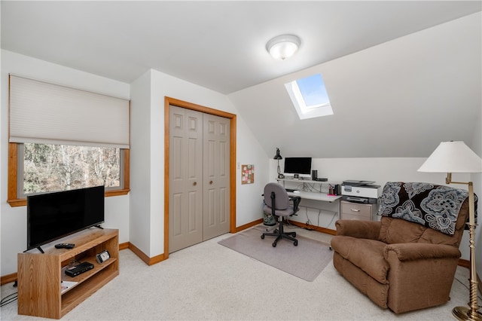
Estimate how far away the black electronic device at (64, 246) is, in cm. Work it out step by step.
Edge pixels: (54, 246), (75, 246)
Actual size ≈ 19.5 cm
Size in the image = 75 - 54 = 21 px
Focal length ≈ 200 px
Depth = focal length × actual size / size in the image = 200 × 19.5 / 21 = 185.7 cm
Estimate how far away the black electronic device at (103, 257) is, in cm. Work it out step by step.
Edge pixels: (96, 260), (109, 253)
Actual size ≈ 16.8 cm
Size in the image = √((109 - 96)² + (260 - 253)²) = 15 px
Depth = focal length × actual size / size in the image = 200 × 16.8 / 15 = 224.0 cm
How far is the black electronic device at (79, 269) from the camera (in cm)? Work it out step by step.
Edge pixels: (66, 275), (92, 263)
Actual size ≈ 30.0 cm
Size in the image = √((92 - 66)² + (275 - 263)²) = 29 px
Depth = focal length × actual size / size in the image = 200 × 30.0 / 29 = 206.9 cm
